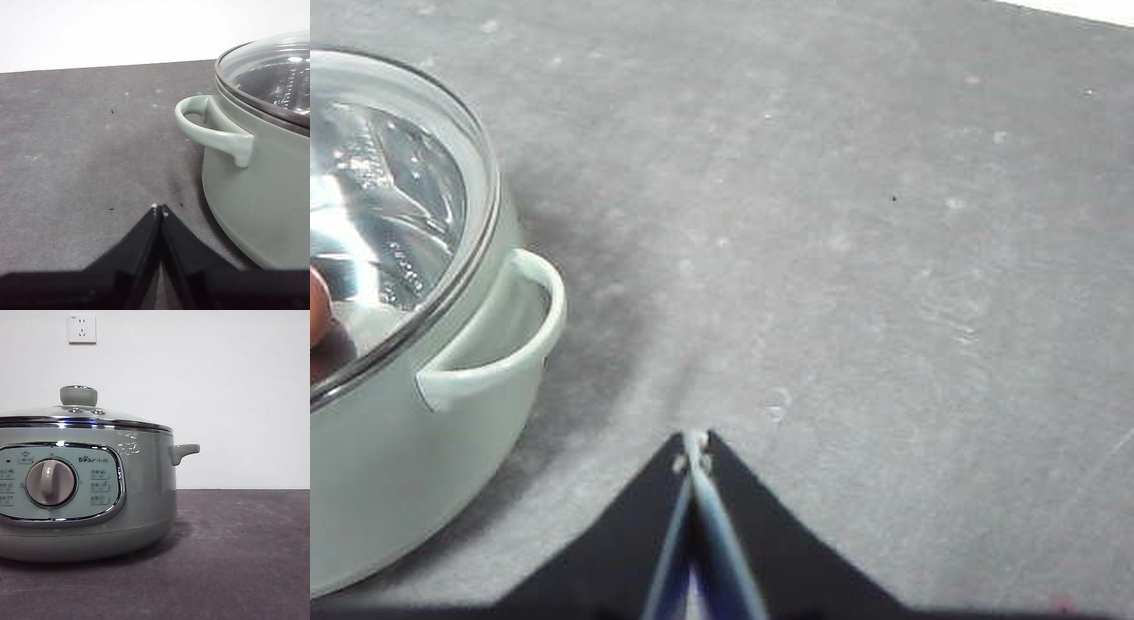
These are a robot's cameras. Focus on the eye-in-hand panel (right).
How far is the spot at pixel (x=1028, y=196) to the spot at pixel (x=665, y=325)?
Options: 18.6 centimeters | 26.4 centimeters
26.4 centimeters

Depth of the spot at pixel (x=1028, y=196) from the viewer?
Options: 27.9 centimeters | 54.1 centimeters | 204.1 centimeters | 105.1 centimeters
54.1 centimeters

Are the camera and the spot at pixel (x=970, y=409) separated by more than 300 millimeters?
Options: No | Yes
Yes

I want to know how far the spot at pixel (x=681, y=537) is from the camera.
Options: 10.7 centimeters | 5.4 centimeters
10.7 centimeters

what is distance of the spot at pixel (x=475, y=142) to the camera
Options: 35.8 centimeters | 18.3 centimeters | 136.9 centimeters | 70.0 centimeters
35.8 centimeters

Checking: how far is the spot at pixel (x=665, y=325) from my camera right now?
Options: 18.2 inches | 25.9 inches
18.2 inches

